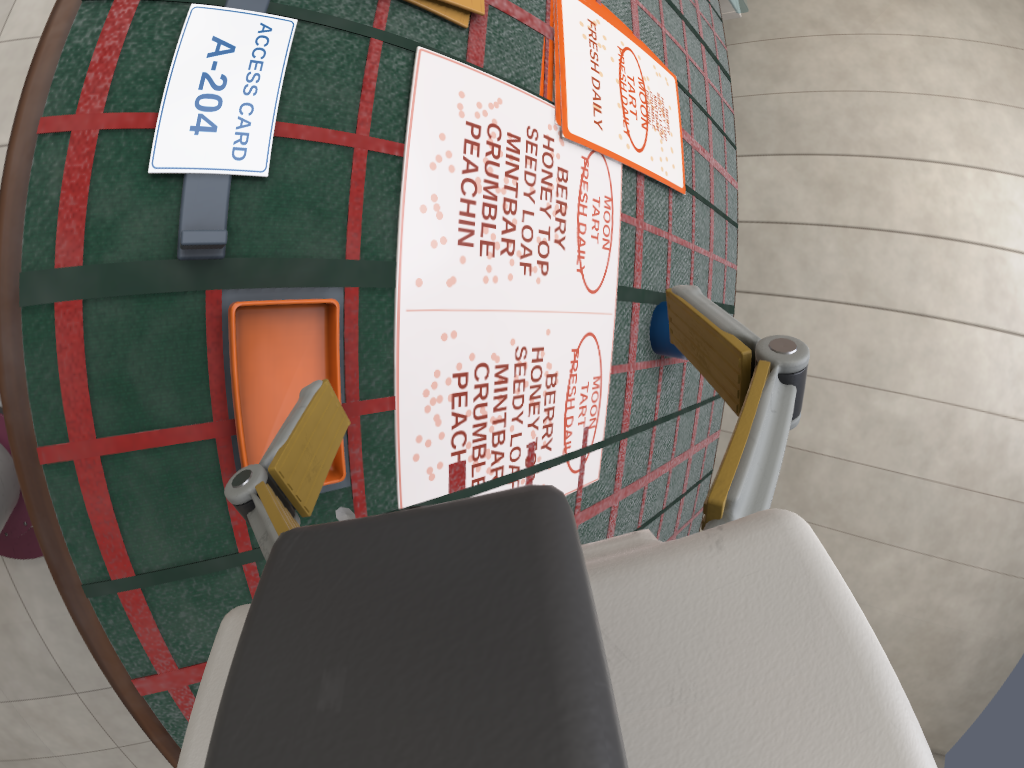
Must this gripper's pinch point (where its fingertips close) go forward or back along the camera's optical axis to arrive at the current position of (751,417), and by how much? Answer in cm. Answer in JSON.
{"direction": "back", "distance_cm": 8.4}

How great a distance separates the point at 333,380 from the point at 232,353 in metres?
0.08

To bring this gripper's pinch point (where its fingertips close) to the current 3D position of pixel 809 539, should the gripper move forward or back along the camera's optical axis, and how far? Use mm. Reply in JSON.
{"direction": "back", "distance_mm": 129}

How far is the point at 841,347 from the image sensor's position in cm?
130.0

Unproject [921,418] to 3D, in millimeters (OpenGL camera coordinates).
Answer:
(1524, -128, -1072)

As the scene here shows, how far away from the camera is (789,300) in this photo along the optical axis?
143.5 cm

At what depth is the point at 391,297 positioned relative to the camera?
345 mm

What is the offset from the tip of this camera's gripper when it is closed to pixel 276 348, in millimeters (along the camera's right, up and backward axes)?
(-164, 15, -104)

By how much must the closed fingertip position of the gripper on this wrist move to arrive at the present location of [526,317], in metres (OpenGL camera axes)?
(0.022, 0.061, -0.285)

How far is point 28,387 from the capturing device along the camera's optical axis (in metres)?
0.15

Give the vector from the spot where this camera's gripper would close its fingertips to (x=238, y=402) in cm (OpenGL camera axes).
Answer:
(-17.6, -2.3, -7.3)

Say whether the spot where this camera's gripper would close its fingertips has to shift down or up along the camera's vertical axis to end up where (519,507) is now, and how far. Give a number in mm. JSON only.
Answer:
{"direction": "down", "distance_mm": 21}

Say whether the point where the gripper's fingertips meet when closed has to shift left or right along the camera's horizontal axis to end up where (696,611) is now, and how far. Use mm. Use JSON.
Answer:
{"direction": "right", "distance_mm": 27}

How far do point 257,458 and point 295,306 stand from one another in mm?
116

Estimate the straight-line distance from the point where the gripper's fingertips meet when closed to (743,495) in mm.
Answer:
115

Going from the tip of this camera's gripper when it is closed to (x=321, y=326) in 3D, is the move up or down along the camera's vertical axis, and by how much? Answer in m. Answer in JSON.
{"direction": "up", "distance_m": 0.033}

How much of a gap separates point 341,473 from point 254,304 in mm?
145

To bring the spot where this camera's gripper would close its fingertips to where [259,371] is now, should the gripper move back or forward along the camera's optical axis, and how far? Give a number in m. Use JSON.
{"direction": "forward", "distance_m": 0.097}

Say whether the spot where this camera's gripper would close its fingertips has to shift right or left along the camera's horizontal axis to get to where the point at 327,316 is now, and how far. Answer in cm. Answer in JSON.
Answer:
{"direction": "left", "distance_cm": 13.3}

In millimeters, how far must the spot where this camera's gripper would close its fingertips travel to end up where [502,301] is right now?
267
